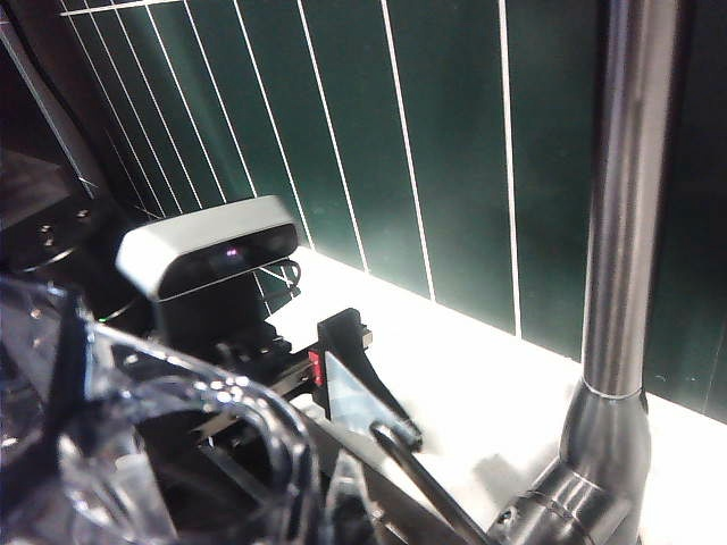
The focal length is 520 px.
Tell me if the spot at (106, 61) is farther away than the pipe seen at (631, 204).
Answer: yes
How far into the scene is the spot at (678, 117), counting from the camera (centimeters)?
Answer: ~14.8 centimeters
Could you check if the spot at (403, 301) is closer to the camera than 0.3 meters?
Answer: no
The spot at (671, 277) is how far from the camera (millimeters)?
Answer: ~261 millimeters
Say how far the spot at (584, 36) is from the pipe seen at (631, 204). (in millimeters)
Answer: ~106 millimeters
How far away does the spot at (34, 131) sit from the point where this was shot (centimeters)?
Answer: ~77.9 centimeters
